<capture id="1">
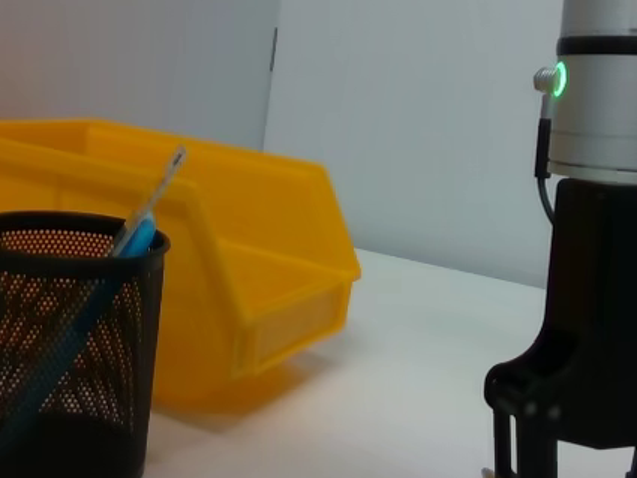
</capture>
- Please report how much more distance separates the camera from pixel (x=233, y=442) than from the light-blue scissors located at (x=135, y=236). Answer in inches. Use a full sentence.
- Along the optical axis, pixel (x=233, y=442) is offset behind the light-blue scissors located at (x=135, y=236) by 3.1 inches.
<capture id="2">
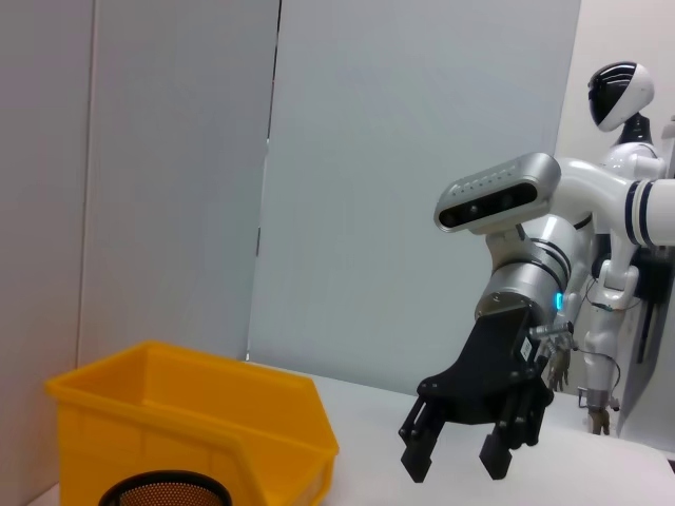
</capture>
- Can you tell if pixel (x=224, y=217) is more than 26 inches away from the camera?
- yes
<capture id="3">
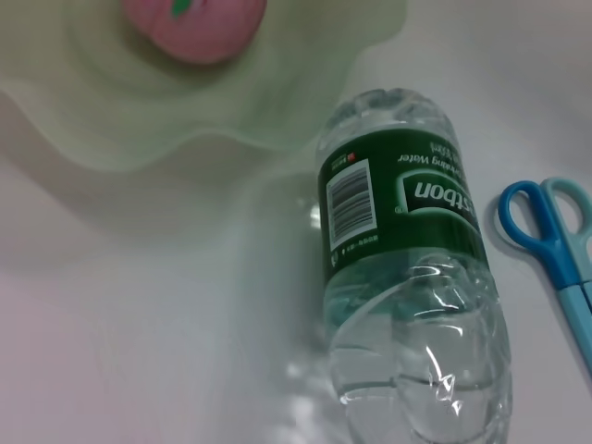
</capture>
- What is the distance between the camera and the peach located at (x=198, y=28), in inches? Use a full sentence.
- From the lens, the peach located at (x=198, y=28) is about 9.7 inches away.
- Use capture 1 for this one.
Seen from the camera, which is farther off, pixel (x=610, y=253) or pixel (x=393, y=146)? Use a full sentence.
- As for pixel (x=610, y=253) and pixel (x=393, y=146), the farther away is pixel (x=393, y=146).
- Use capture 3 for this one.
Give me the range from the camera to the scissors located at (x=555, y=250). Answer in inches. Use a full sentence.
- Along the camera's viewing axis, the scissors located at (x=555, y=250) are 10.5 inches out.
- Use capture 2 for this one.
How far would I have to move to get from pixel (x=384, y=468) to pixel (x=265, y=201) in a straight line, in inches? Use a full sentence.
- From pixel (x=384, y=468) to pixel (x=265, y=201) it is 17.5 inches.
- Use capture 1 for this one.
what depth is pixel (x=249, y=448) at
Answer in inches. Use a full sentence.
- Pixel (x=249, y=448) sits 17.3 inches from the camera.
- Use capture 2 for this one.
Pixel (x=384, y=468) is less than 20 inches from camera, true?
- no
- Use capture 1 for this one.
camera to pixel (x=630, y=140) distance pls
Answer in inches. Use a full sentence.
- The camera depth at pixel (x=630, y=140) is 11.7 inches.
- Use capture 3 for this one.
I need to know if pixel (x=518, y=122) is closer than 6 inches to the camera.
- no
